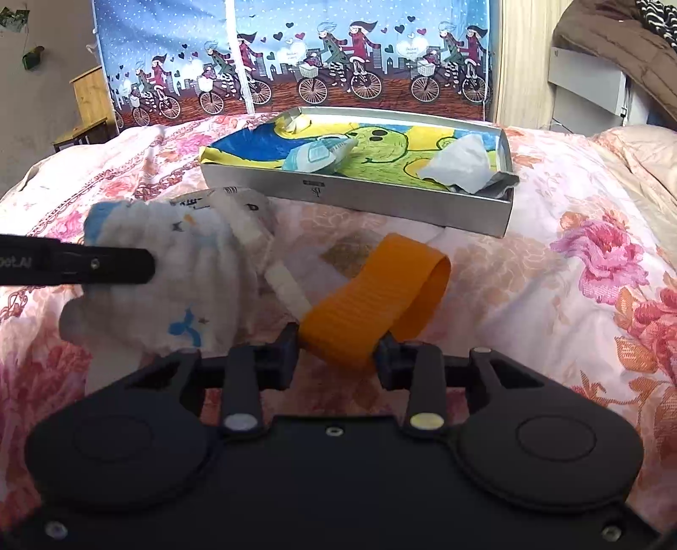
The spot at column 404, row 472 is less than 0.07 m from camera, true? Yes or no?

Yes.

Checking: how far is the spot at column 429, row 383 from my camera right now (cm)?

7.9 cm.

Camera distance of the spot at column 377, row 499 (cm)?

4.1 cm.

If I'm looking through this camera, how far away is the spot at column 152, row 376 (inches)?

3.0 in.

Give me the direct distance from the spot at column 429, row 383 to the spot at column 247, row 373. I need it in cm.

5.0 cm.

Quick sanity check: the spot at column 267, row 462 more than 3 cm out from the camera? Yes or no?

Yes.

